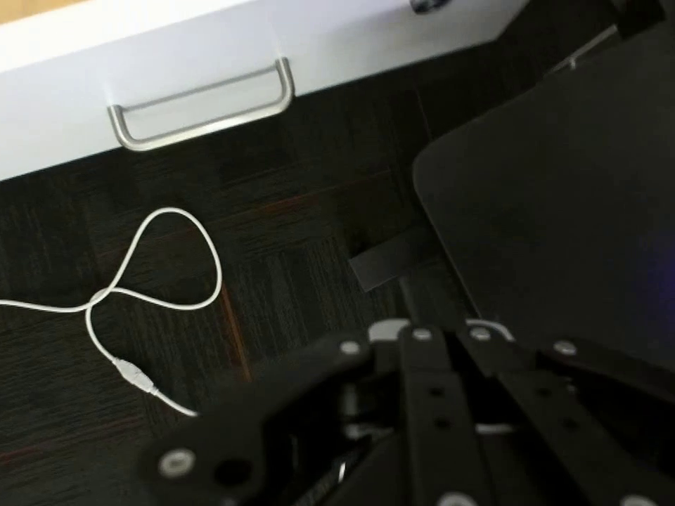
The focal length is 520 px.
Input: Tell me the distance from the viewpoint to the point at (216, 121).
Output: Approx. 30.3cm.
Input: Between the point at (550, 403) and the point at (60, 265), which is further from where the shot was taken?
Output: The point at (60, 265).
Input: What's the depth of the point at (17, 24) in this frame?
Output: Approx. 22.0cm.
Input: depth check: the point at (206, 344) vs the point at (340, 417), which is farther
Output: The point at (206, 344).
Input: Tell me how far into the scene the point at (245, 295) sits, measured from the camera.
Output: Approx. 99.7cm.
